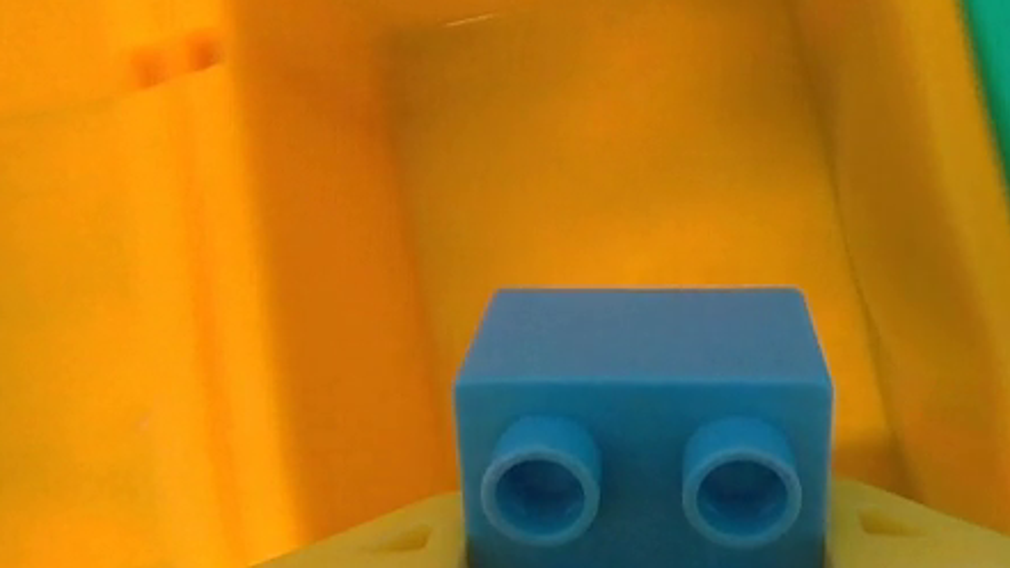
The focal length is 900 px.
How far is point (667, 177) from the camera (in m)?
0.209
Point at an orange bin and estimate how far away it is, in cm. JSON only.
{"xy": [275, 95], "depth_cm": 14.9}
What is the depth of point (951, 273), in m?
0.141
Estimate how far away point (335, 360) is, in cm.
15.0
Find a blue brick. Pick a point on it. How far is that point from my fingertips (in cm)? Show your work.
Where the fingertips would meet: at (643, 532), depth: about 9.3 cm
Blue brick: at (642, 431), depth: about 6.9 cm
Ahead = object depth - fingertip depth = 6.9 - 9.3 = -2.4 cm
Right of the fingertips: about 0.0 cm
Down from the fingertips: about -1.7 cm
Total distance = sqrt(ahead^2 + right^2 + down^2) = sqrt((-2.4)^2 + 0.0^2 + (-1.7)^2) = 2.9 cm
